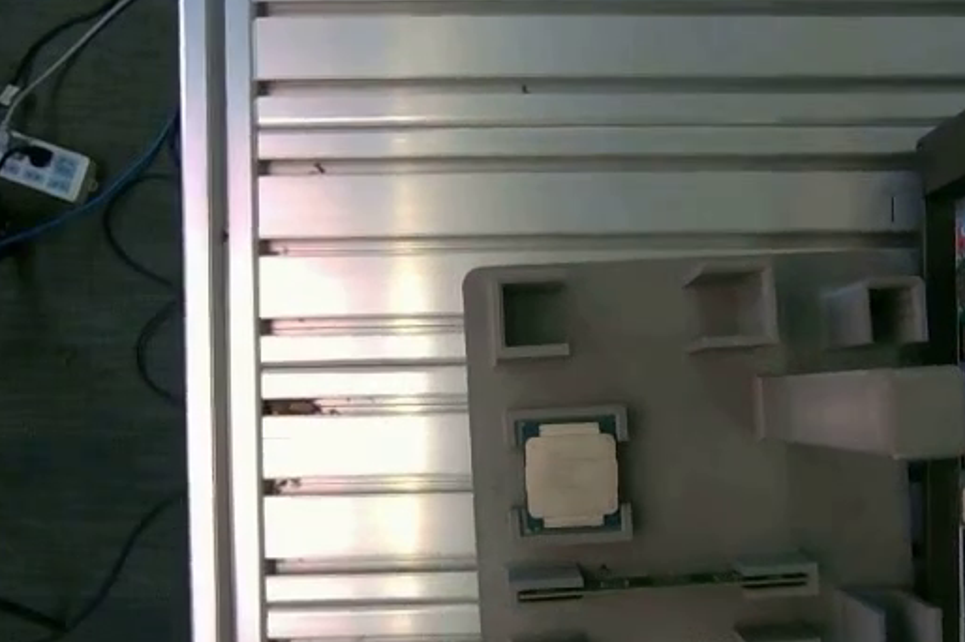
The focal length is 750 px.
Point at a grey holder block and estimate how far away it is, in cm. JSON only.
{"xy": [883, 626], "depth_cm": 33.1}
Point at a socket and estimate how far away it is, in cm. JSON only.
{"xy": [66, 179], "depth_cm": 113.8}
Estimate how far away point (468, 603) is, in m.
0.369
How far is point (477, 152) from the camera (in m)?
0.369
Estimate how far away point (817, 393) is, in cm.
29.6
